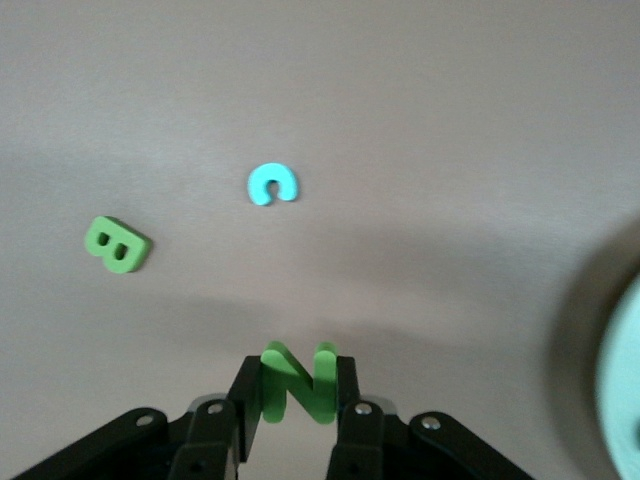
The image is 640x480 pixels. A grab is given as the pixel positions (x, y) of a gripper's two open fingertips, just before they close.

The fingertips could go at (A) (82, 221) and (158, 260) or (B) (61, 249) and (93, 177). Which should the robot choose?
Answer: A

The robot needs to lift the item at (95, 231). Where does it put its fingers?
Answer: [[98, 280], [137, 209]]

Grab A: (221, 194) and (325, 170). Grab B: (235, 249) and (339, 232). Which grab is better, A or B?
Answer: A

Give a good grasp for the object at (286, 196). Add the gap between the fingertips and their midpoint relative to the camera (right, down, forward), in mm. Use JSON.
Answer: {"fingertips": [[253, 223], [291, 147]], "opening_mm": 47, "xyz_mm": [-28, -32, 213]}

